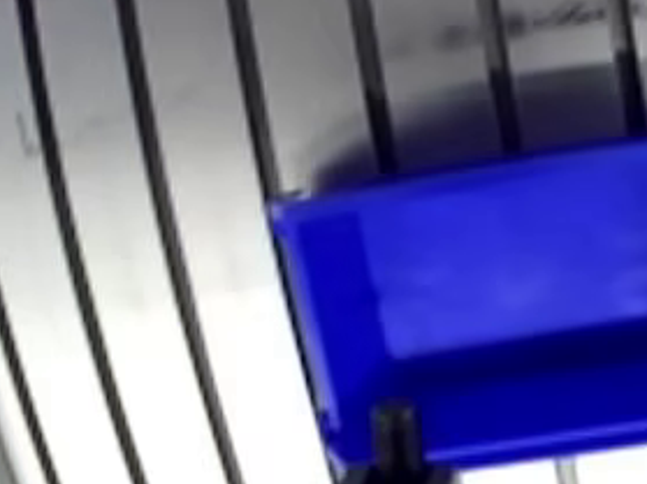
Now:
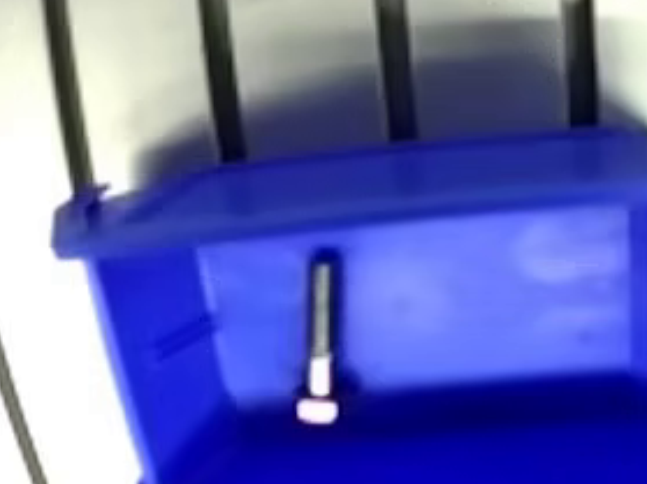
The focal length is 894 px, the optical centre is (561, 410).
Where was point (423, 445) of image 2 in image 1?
[539, 374]
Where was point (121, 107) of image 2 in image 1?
[302, 139]
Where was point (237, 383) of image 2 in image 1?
[394, 342]
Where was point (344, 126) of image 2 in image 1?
[469, 145]
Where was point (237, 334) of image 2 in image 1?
[396, 302]
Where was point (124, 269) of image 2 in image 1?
[315, 247]
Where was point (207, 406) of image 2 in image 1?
[372, 359]
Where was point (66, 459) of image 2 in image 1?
[249, 419]
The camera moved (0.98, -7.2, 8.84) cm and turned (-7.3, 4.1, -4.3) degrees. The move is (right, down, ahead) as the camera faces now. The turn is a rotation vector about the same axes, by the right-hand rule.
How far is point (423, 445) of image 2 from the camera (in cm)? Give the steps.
Match in image 1: (539, 374)
Lens distortion: small
Corrected for the turn = (539, 374) rotated by (7.3, -4.1, 4.3) degrees = (481, 254)
Shift in y = 254 - 445 = -191 px
Pixels from centre = 254 - 410 = -156 px
Depth = (focal length * move down - pixels from centre * move ahead) / shift = (894 * (-7.2) - (-156) * 8.84) / (-191) = (-6436.8 - (-1379.04)) / (-191) = -5057.76 / (-191) = 26.5 cm
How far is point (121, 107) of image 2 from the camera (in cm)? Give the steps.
Match in image 1: (302, 139)
Lens distortion: too large to triangulate
Estimated depth ≈ 22.3 cm
